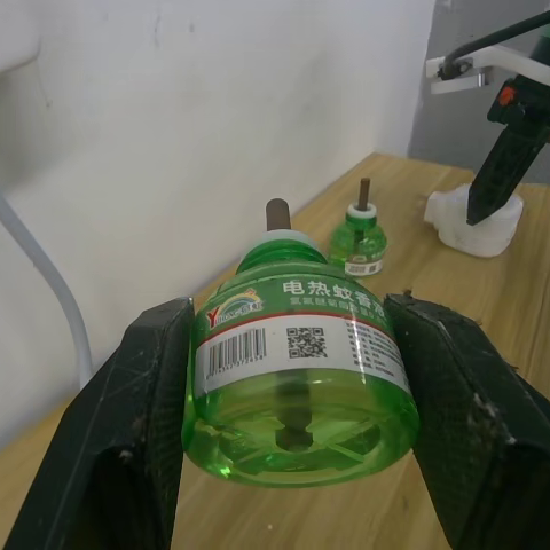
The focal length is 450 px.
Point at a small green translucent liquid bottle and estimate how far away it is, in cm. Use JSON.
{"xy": [300, 401], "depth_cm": 6.9}
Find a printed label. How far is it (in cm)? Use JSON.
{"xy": [295, 340], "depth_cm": 7.2}
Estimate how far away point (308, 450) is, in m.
0.080
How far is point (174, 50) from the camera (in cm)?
33.1
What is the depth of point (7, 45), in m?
0.163
